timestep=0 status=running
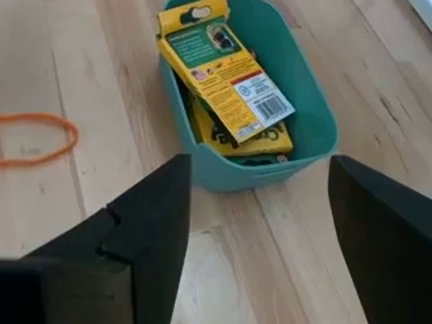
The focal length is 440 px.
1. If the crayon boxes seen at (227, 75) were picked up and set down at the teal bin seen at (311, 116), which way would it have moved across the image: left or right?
right
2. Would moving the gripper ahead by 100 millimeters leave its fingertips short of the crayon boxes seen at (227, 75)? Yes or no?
yes
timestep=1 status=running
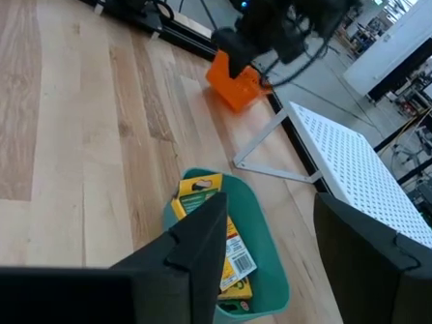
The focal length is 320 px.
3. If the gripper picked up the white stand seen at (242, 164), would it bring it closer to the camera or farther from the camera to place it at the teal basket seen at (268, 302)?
closer
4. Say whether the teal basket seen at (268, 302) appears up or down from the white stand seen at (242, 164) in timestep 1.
down
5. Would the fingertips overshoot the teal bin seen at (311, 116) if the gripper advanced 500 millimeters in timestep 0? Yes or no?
yes
